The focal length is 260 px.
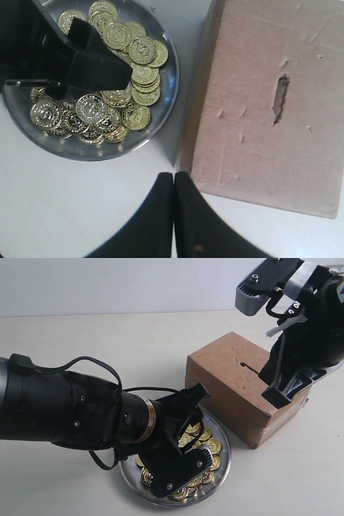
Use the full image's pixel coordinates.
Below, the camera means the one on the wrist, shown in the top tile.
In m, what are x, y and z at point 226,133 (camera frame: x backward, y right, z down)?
(-0.226, 0.047, 0.012)

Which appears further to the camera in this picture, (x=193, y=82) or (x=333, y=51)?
(x=193, y=82)

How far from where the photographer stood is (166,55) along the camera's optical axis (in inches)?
12.70

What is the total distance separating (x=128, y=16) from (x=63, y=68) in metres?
0.186

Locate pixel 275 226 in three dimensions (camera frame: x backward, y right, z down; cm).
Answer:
(-33.4, 13.2, 13.6)

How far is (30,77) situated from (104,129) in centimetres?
14.9

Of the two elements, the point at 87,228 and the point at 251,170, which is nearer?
the point at 251,170

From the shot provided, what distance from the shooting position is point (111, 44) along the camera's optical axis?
316 mm

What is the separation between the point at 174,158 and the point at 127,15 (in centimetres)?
18.5

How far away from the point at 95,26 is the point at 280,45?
0.208m

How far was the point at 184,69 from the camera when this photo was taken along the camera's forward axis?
0.336 m

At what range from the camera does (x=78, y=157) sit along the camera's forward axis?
30.6cm

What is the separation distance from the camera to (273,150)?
229mm

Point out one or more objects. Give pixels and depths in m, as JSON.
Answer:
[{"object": "box", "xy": [268, 107], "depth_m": 0.232}, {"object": "coins", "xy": [135, 80], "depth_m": 0.315}]

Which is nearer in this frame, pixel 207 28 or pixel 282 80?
pixel 282 80

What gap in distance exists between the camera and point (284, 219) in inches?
13.24

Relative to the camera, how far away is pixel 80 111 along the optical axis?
1.009ft

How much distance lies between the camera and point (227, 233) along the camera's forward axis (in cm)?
7.1
